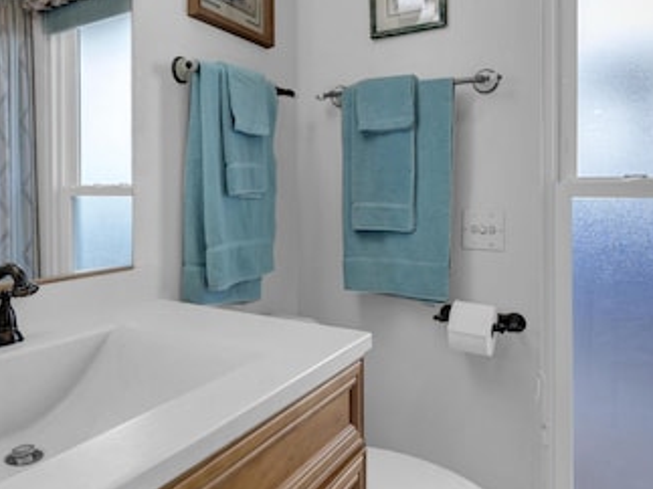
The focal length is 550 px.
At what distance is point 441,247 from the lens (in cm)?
164

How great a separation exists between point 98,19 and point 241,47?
555 mm

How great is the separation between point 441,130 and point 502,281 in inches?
18.7

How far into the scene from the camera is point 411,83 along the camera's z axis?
1.64 meters

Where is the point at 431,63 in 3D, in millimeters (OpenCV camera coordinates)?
(314, -567, 1724)

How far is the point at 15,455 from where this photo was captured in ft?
2.46

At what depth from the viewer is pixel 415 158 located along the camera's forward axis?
166 centimetres

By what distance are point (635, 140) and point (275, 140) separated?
102 centimetres

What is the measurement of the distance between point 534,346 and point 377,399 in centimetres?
54

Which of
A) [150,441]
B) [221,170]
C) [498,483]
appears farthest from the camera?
[498,483]

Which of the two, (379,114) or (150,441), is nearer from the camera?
(150,441)

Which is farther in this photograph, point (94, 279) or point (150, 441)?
point (94, 279)

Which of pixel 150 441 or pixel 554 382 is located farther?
pixel 554 382

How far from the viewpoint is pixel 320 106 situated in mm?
1932

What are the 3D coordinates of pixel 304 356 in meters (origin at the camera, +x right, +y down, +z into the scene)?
(-0.04, 0.17, 0.88)

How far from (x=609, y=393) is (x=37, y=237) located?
4.95 ft

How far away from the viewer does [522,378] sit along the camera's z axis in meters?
1.68

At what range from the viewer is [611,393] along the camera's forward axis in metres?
1.62

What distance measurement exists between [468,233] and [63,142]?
1.17 m

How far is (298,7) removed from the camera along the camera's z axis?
194 cm

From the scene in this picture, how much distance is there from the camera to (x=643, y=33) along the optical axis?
4.97ft

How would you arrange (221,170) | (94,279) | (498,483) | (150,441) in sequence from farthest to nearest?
(498,483) > (221,170) > (94,279) > (150,441)

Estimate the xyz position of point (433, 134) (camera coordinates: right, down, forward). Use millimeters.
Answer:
(301, -328, 1642)
